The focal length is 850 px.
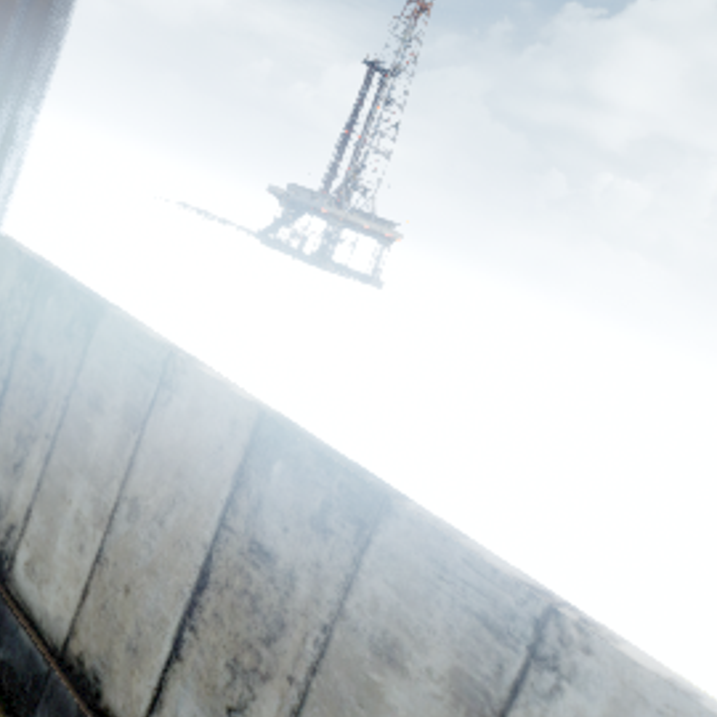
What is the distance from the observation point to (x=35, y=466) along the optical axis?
8014 millimetres

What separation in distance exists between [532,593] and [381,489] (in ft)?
3.75

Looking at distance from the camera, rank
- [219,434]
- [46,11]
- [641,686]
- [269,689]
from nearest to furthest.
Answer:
[46,11] → [641,686] → [269,689] → [219,434]

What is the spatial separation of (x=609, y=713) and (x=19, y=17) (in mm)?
4708

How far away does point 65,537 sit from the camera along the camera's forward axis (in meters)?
7.53

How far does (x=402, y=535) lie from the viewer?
528 centimetres

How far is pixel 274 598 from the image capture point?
19.2 ft

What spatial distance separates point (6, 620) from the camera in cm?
789

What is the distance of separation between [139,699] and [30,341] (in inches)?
148

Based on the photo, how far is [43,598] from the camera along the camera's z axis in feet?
25.0

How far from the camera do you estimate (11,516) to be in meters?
8.16

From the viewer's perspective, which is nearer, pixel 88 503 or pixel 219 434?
pixel 219 434

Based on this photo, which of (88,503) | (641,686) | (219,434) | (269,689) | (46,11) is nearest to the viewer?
(46,11)

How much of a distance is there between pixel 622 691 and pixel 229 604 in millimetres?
2802

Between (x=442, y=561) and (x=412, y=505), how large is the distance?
0.43m

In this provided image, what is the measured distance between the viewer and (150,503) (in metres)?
6.84

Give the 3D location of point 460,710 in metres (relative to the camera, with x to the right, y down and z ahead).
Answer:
(0.53, 1.93, 4.89)

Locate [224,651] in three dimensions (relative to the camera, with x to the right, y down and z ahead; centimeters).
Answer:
(-98, 208, 608)

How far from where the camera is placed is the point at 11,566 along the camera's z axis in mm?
8032

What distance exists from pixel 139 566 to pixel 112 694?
103cm

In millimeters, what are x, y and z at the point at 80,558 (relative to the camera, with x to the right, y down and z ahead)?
(-2462, 1758, 7333)

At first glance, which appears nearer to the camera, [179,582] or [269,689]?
[269,689]

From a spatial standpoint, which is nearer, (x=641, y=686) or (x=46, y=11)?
(x=46, y=11)
